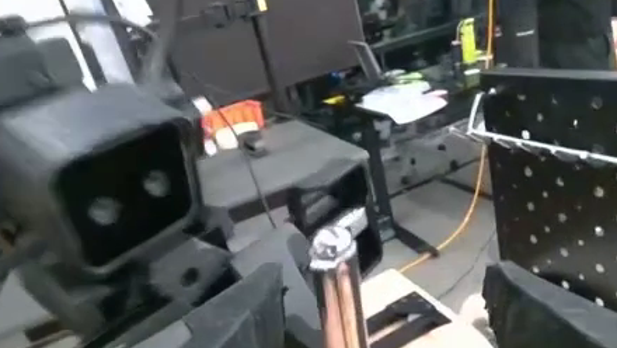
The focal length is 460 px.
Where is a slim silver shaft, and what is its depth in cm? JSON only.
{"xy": [341, 340], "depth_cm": 11.1}
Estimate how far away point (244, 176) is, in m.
0.992
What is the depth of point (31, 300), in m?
0.847
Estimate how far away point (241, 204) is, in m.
0.879
